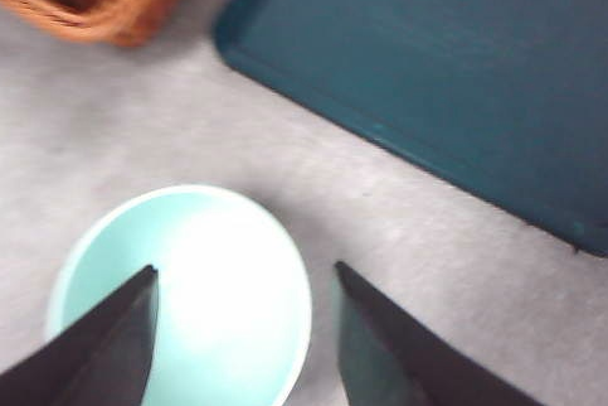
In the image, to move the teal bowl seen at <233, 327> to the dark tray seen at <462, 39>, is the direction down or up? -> up
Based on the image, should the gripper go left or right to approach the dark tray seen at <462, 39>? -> right
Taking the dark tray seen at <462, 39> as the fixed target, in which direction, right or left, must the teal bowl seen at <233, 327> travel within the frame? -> right
